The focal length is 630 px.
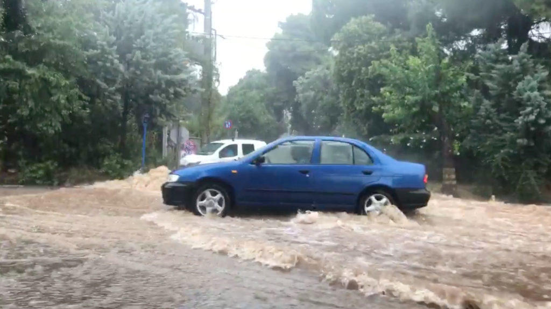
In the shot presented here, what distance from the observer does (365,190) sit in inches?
407

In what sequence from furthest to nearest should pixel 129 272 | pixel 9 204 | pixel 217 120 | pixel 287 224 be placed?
pixel 217 120 → pixel 9 204 → pixel 287 224 → pixel 129 272

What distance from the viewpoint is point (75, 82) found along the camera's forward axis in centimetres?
1906

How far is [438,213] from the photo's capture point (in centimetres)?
1135

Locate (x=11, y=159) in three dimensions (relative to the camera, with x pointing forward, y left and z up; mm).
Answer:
(20047, 8389, -162)

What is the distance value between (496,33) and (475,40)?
2.85ft

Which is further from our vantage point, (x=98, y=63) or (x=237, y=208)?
(x=98, y=63)

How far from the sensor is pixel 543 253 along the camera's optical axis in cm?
793

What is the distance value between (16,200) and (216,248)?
21.9 ft

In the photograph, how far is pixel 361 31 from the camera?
91.3 ft

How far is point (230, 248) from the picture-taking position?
24.5ft

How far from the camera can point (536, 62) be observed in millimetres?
21250

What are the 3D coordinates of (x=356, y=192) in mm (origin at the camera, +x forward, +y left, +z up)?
(10258, -1314, -624)

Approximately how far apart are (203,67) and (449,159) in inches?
493

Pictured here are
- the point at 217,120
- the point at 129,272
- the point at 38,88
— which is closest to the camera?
the point at 129,272

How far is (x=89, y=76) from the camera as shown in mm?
19531

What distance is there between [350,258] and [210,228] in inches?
99.0

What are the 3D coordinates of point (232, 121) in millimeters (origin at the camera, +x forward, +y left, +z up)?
(54438, 3731, 2850)

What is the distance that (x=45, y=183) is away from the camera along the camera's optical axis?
19.1m

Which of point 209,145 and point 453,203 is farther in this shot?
point 209,145

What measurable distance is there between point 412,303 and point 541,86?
1652 cm

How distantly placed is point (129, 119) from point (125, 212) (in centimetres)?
1210

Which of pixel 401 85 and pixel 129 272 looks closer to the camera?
pixel 129 272
